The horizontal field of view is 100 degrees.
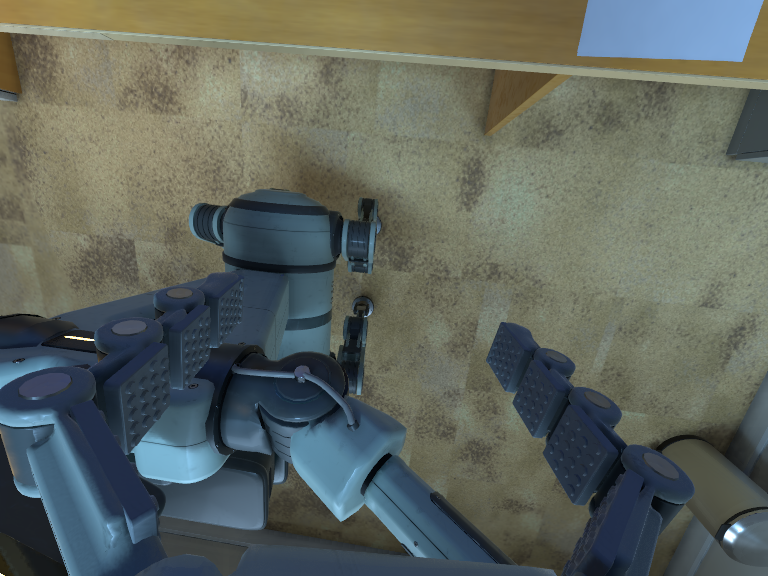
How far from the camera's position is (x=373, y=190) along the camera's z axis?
1.24 m

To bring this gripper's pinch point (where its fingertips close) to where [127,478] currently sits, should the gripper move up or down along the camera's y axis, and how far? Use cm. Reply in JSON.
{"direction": "down", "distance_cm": 1.7}

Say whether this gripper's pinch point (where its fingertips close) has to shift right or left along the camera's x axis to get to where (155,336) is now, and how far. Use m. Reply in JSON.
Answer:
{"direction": "left", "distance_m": 0.058}

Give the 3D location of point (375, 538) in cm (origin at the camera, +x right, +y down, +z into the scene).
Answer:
(-4.7, 137.2, 176.6)

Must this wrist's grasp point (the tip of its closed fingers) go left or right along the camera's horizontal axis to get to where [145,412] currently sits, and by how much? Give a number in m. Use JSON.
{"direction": "left", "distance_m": 0.056}

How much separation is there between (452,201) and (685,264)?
903 millimetres

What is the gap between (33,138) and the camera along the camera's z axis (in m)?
1.31

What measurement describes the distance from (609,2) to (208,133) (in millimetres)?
1287

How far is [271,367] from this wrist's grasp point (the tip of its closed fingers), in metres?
0.23

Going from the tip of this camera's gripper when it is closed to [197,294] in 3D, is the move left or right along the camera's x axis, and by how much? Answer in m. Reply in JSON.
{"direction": "left", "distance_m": 0.061}

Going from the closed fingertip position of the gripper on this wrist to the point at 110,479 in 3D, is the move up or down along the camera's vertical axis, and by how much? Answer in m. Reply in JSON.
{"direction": "down", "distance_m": 0.017}

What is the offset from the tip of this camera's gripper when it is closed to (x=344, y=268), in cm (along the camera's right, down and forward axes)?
(-16.0, -9.6, 119.3)

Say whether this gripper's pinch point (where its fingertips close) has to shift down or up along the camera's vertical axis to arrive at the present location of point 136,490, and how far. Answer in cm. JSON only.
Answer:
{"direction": "down", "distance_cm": 1.8}

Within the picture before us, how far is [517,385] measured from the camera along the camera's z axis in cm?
13.7

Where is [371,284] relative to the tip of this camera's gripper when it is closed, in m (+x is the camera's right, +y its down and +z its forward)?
(-0.048, -0.030, 1.201)

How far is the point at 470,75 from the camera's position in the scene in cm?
110.1

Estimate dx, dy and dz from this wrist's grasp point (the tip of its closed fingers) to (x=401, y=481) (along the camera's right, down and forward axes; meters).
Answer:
(0.020, 0.152, 0.130)

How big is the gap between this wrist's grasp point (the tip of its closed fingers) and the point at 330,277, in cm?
63.0

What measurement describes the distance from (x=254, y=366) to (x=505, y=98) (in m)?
0.96

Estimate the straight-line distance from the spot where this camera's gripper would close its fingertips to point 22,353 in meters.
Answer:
0.41
